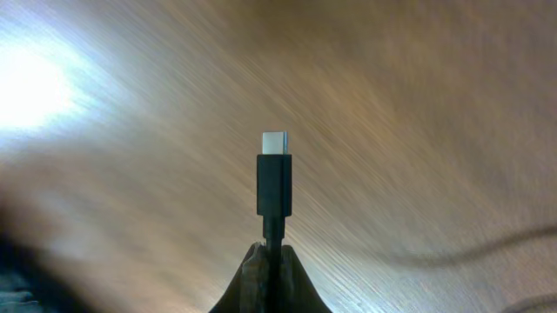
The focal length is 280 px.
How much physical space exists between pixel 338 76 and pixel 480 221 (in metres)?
0.137

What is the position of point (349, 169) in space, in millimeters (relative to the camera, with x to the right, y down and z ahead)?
(51, 9, 197)

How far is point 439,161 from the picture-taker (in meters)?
0.190

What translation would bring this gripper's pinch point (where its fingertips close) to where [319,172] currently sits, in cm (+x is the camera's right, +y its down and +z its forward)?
(3.1, -2.3, 10.4)

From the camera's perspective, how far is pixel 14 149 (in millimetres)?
225

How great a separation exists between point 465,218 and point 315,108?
0.415ft

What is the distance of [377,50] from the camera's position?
190 millimetres

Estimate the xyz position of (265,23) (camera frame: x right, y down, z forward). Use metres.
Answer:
(-0.008, -0.092, 0.197)

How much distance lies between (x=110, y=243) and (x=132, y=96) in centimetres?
11.7

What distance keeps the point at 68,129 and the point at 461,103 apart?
0.945 feet

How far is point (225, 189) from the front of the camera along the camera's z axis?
0.680 ft

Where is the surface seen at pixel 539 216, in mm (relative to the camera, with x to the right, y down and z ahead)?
(174, 41, 185)

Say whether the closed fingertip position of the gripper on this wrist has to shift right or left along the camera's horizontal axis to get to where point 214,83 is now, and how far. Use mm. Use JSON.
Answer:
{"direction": "left", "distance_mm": 44}

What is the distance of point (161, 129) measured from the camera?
210 millimetres

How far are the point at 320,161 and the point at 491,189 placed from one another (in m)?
0.115

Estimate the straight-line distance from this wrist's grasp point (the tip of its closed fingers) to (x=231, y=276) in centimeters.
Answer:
13.3

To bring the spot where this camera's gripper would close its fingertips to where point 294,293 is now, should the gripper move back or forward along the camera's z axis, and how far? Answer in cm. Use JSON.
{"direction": "back", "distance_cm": 3.4}

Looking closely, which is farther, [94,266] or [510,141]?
[94,266]

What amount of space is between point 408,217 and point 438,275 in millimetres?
45

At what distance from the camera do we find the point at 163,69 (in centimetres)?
20.7

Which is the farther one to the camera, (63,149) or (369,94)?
(63,149)

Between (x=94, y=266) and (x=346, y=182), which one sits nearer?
(x=346, y=182)

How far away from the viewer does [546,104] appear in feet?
0.593

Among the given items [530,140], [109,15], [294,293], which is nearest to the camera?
[294,293]

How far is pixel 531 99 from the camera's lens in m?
0.182

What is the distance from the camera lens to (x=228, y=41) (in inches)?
7.90

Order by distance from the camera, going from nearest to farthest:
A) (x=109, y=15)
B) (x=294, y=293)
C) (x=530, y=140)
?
(x=294, y=293) < (x=530, y=140) < (x=109, y=15)
